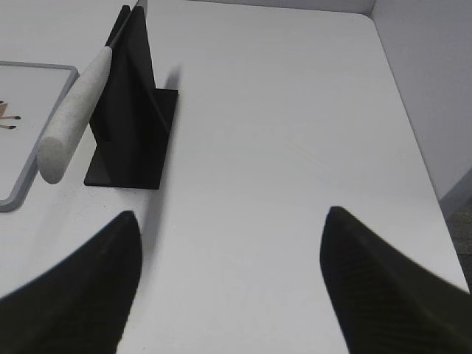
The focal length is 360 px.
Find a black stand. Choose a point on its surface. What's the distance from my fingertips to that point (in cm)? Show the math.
Where the fingertips would meet: at (234, 239), depth: about 12.1 cm
Black stand: at (131, 118), depth: about 36.3 cm
Ahead = object depth - fingertip depth = 36.3 - 12.1 = 24.2 cm
Right of the fingertips: about -10.5 cm
Down from the fingertips: about -7.1 cm
Distance = sqrt(ahead^2 + right^2 + down^2) = sqrt(24.2^2 + (-10.5)^2 + (-7.1)^2) = 27.3 cm
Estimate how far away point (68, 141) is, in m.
0.231
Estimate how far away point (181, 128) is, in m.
0.439
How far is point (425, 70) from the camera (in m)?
0.446
